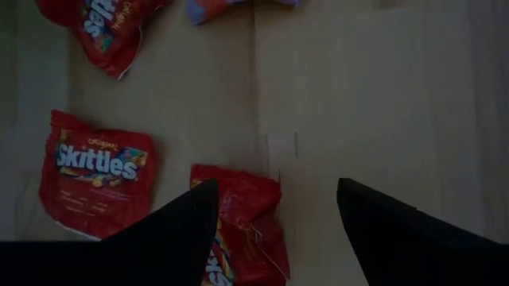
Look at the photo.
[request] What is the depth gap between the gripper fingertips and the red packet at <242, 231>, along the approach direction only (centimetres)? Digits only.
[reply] 1.0
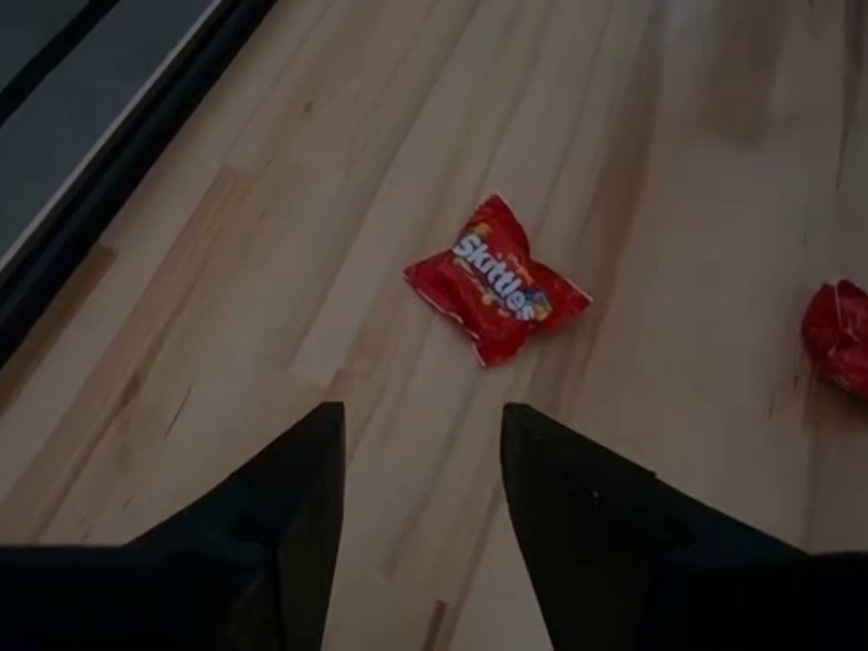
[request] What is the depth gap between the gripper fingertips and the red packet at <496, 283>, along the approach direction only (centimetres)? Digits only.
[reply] 19.8
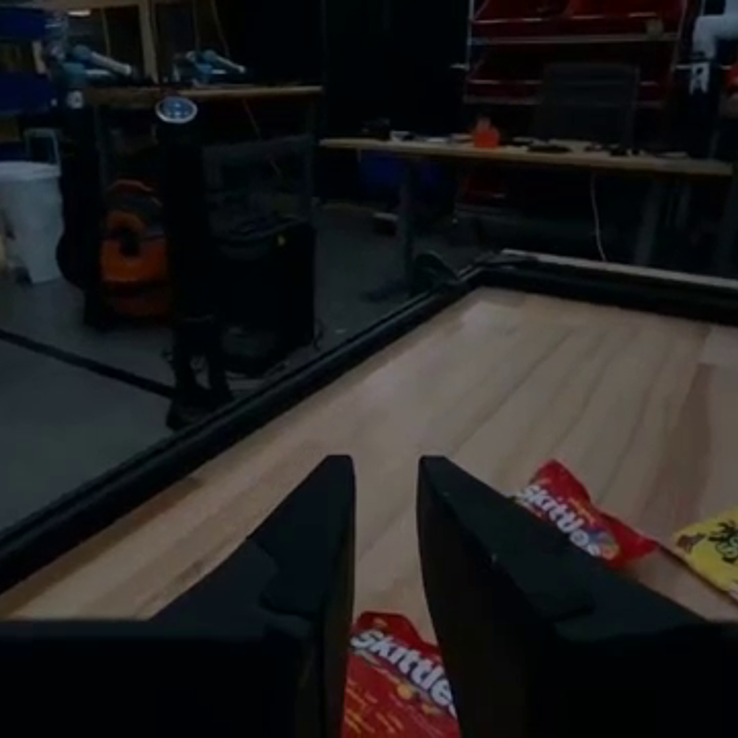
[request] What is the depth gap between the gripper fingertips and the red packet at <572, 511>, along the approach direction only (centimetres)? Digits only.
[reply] 21.1
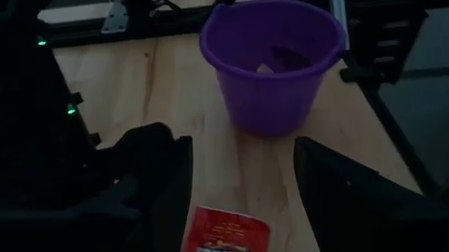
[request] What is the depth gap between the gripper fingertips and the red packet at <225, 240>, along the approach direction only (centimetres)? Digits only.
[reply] 14.1
